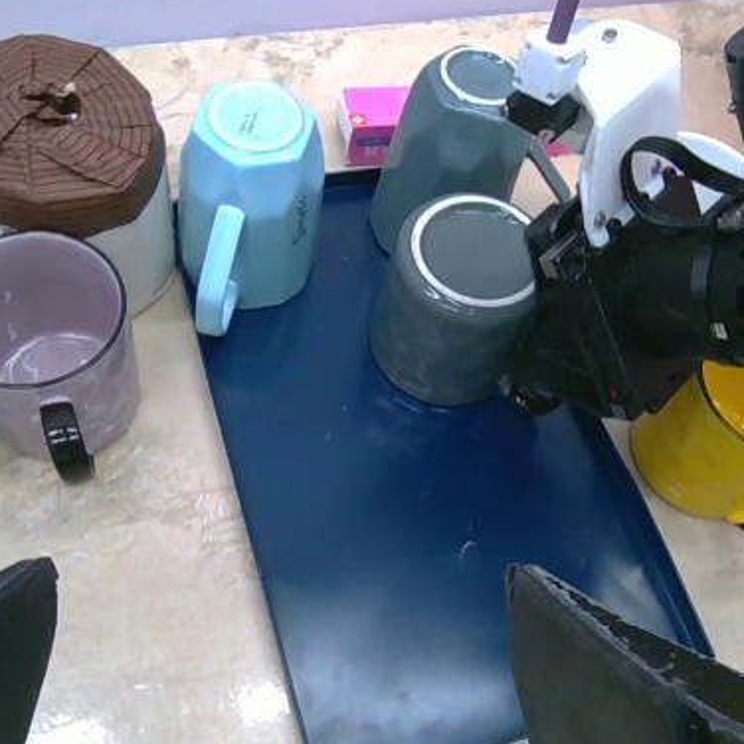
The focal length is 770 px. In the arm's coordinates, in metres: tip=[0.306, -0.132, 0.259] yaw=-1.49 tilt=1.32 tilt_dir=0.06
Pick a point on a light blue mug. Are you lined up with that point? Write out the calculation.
Light blue mug: pixel (254, 161)
Where the gripper would land if lowered vertically: (261, 742)
Offset right in the picture ≈ -0.013 m
Offset up in the picture ≈ 0.253 m
Picture right, in the arm's axes = (cos(yaw), sin(yaw)) = (cos(-1.49), sin(-1.49)) = (0.081, -0.997)
Picture up, in the arm's axes = (-sin(yaw), cos(yaw)) = (0.997, 0.081)
Move = offset right * picture right + offset up * picture up = -0.013 * (0.081, -0.997) + 0.253 * (0.997, 0.081) = (0.251, 0.033) m
Goal = tip + move = (0.306, -0.132) + (0.251, 0.033) = (0.557, -0.099) m
Distance to move = sqrt(0.251^2 + 0.033^2) = 0.253 m
Lined up (within 0.02 m)? 0.253 >= 0.02, so no
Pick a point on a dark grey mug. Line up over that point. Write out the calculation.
Dark grey mug: pixel (456, 299)
Where the gripper would land if lowered vertically: (261, 742)
Offset right in the picture ≈ 0.088 m
Offset up in the picture ≈ 0.195 m
Picture right, in the arm's axes = (cos(yaw), sin(yaw)) = (cos(-1.49), sin(-1.49)) = (0.081, -0.997)
Picture up, in the arm's axes = (-sin(yaw), cos(yaw)) = (0.997, 0.081)
Move = offset right * picture right + offset up * picture up = 0.088 * (0.081, -0.997) + 0.195 * (0.997, 0.081) = (0.202, -0.072) m
Goal = tip + move = (0.306, -0.132) + (0.202, -0.072) = (0.508, -0.204) m
Distance to move = sqrt(0.202^2 + (-0.072)^2) = 0.214 m
Lined up to begin with (within 0.02 m)? 0.214 >= 0.02, so no
